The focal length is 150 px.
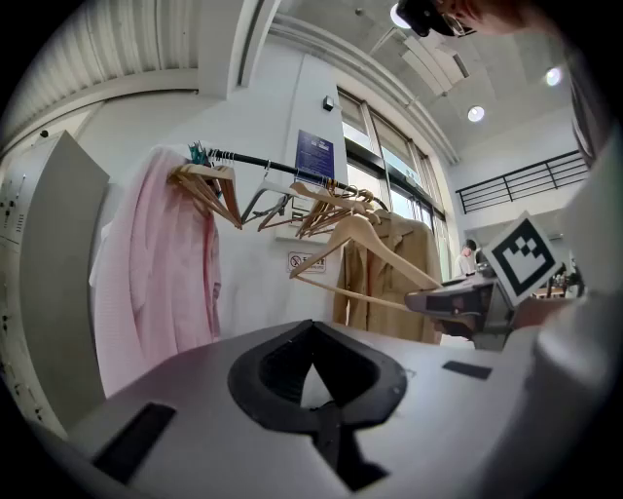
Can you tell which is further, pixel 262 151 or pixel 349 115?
pixel 349 115

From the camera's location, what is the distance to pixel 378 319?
56.8 cm

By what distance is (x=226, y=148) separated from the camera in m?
0.723

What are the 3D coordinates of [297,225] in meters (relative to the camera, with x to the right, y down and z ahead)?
(-0.087, -0.137, 0.822)

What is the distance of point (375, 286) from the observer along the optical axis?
0.622m

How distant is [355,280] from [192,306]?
2.358ft

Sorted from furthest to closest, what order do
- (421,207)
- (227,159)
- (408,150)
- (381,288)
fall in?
1. (408,150)
2. (421,207)
3. (381,288)
4. (227,159)

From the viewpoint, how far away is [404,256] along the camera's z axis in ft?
1.853

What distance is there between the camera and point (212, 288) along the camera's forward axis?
45.1cm

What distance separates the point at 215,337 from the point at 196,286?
0.235 metres

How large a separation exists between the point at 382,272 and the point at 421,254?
7.26 inches

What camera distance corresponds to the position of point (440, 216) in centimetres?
315.9

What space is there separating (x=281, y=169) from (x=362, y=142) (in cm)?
243.4

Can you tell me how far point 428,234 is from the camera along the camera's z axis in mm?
501

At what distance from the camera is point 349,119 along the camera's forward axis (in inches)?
87.82

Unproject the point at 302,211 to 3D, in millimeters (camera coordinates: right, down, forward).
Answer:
(-61, -228, 845)

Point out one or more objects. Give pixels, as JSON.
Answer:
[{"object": "held hanger", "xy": [365, 235]}]

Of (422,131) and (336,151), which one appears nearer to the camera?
(336,151)
